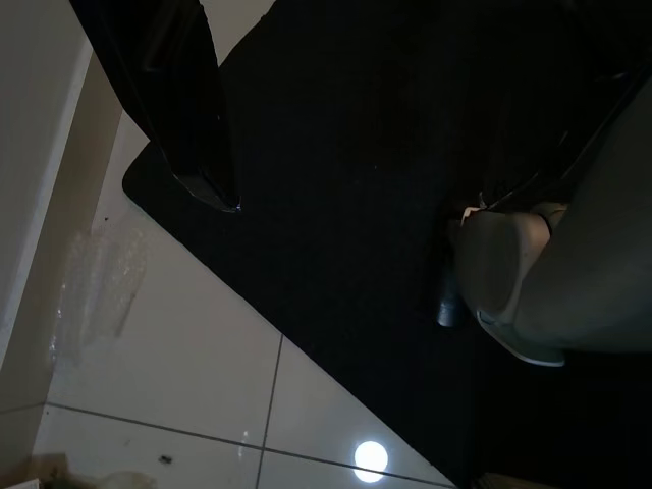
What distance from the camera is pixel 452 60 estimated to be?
1.903ft

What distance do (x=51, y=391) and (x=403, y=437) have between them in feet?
1.587

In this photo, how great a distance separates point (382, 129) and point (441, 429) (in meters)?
0.412

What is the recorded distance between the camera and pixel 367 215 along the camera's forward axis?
1.818 ft

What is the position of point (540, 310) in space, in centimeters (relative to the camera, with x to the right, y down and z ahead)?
(12.6, 3.3, 23.5)

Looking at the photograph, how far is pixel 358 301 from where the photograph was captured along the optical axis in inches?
21.25

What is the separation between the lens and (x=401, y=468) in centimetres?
51.1

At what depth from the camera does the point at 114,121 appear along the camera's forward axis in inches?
25.28

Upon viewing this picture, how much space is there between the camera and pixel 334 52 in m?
0.599

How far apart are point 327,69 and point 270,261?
29.7 cm

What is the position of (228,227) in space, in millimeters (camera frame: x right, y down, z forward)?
(-137, -36, 574)

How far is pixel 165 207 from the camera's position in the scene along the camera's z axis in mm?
590

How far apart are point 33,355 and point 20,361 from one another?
0.017 meters

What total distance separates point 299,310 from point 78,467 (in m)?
0.356

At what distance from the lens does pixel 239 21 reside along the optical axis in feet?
2.065

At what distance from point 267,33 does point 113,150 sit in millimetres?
299

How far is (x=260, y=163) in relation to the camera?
0.582 metres

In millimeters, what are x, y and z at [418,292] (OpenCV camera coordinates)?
(123, 53, 534)
